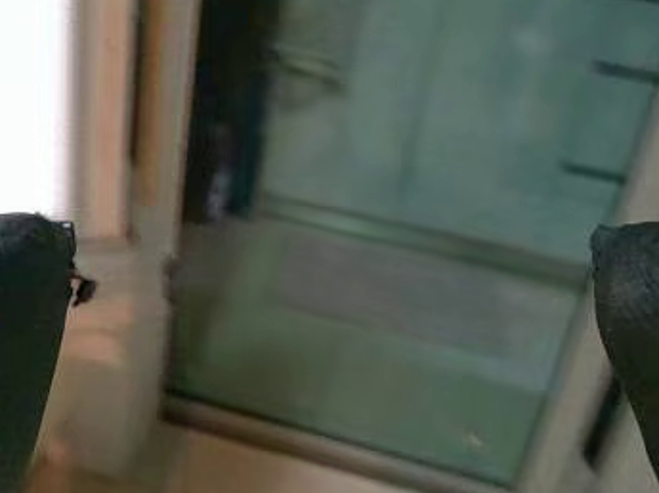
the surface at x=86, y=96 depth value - 27.7 cm
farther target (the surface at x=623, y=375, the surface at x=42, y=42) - The surface at x=42, y=42
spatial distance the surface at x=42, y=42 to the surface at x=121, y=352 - 63.7 cm
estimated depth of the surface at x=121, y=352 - 87.4 cm
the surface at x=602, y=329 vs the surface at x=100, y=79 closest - The surface at x=602, y=329
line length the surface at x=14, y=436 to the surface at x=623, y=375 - 6.9 cm
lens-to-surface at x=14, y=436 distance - 8.1 cm
